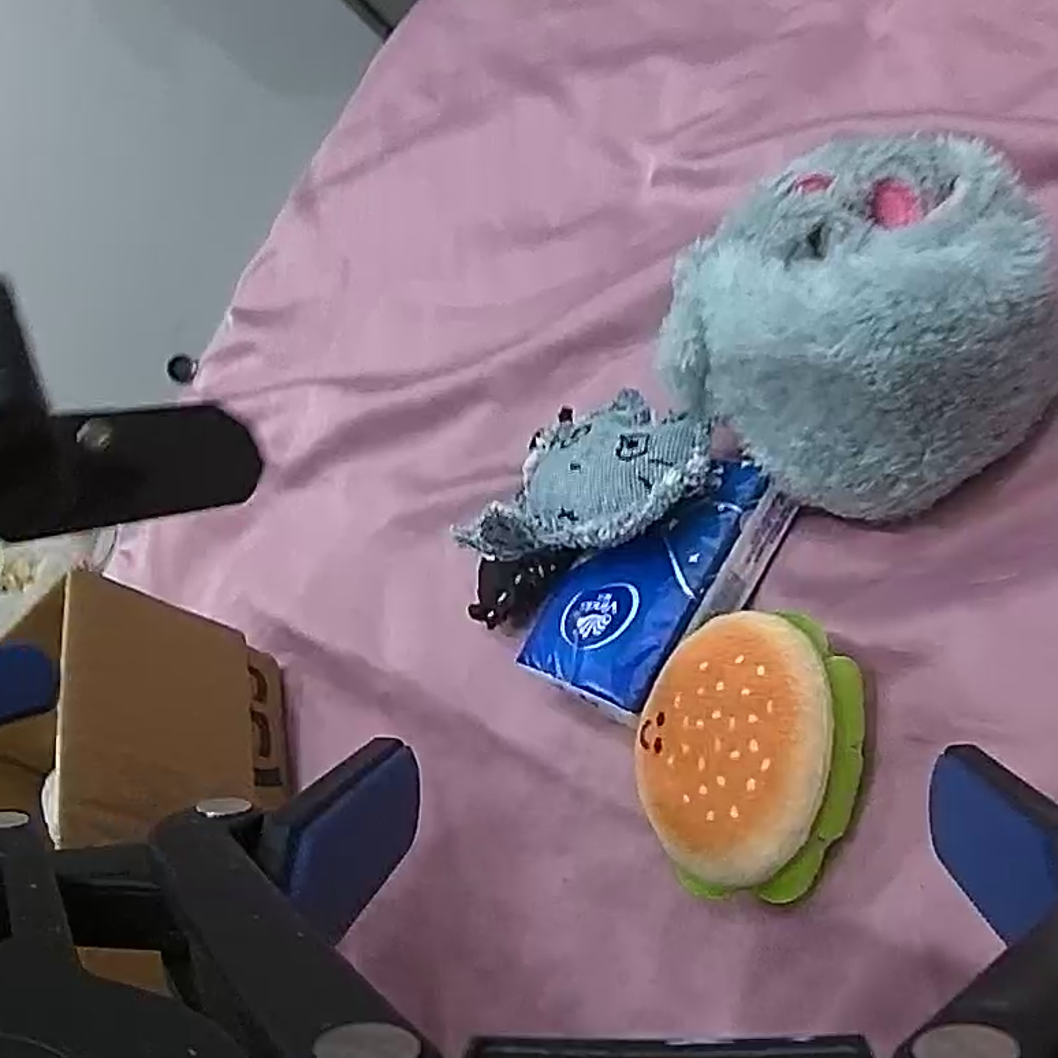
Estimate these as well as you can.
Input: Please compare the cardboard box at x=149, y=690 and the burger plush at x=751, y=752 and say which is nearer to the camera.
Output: It's the burger plush.
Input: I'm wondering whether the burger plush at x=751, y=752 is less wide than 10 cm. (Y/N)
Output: Y
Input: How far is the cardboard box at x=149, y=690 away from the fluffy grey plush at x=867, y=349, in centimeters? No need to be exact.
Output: Roughly 24 cm.
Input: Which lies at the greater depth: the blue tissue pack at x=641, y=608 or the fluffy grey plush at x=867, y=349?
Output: It's the blue tissue pack.
